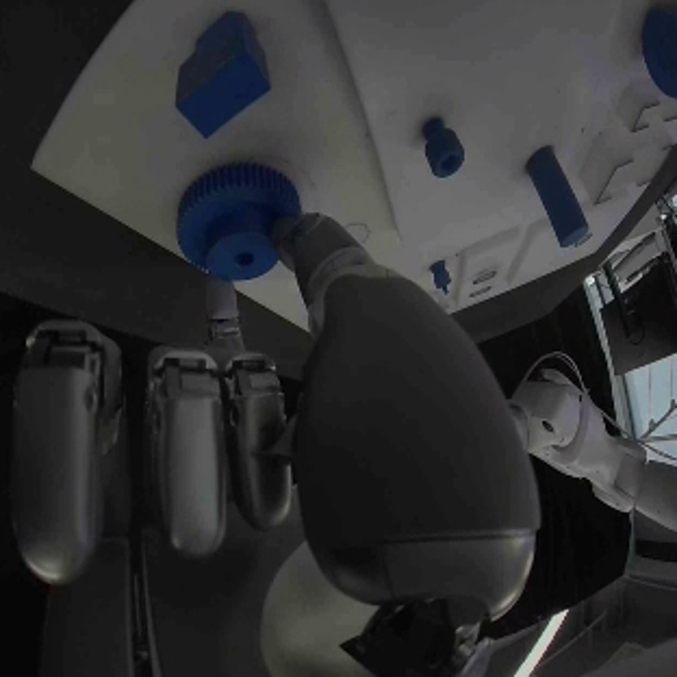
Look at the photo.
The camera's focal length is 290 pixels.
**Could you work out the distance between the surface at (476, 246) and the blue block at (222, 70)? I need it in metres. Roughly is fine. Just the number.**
0.22

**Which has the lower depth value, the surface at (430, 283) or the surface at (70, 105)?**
surface at (70, 105)

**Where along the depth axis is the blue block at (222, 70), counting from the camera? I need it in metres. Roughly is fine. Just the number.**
0.05

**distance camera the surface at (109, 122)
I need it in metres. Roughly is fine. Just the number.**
0.07

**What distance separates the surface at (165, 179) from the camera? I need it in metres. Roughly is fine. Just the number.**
0.10

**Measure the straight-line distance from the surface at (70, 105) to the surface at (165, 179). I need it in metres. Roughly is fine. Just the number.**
0.05

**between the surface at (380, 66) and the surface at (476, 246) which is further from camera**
surface at (476, 246)

